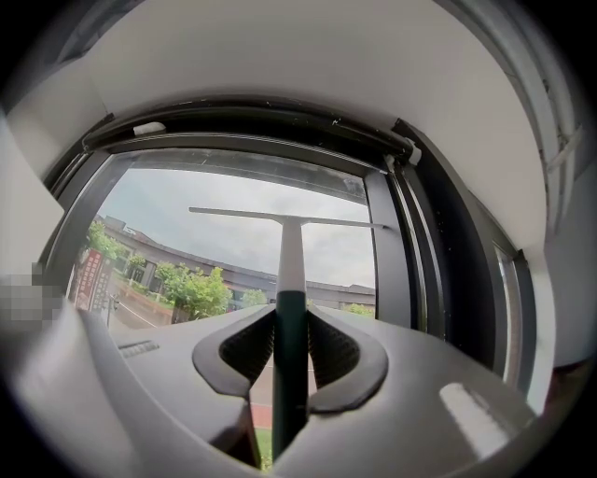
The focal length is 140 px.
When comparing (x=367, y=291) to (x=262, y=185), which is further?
(x=262, y=185)

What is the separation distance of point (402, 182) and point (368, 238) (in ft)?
0.307

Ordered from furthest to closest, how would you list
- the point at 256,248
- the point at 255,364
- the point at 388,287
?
1. the point at 256,248
2. the point at 388,287
3. the point at 255,364

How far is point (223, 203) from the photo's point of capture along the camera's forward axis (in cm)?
20.8

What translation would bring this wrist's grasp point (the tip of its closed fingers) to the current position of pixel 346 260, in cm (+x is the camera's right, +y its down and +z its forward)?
(8.0, -1.8, 8.6)

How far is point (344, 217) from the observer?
21.8 centimetres

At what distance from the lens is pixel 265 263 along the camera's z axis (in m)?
0.182

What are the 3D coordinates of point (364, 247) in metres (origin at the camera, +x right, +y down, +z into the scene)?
(0.103, 0.019, 0.198)

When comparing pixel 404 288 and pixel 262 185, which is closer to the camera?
pixel 404 288

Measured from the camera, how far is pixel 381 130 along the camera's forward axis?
0.475 feet

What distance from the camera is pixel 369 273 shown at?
0.182 metres

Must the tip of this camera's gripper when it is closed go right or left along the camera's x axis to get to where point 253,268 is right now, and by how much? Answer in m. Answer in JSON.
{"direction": "left", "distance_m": 0.049}

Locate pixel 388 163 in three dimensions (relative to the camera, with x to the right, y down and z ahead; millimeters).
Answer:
(134, -103, 170)

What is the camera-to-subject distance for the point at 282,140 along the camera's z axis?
155mm

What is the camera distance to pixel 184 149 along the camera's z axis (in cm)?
23.1

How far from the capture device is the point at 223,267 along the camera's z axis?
179mm

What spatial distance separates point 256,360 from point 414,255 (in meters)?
0.166

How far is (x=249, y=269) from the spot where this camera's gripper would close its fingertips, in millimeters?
93

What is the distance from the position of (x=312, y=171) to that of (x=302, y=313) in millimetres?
229

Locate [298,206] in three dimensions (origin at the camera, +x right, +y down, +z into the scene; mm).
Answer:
(4, -45, 218)

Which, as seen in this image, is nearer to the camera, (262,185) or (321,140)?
(321,140)

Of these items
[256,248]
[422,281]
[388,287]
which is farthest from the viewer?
[256,248]

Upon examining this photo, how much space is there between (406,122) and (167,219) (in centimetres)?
48.6

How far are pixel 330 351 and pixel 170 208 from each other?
11.51 inches

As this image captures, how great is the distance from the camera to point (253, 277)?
178 mm

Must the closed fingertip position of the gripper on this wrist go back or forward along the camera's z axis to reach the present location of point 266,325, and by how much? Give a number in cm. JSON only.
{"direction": "back", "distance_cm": 2.4}

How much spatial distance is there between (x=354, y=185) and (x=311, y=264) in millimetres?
170
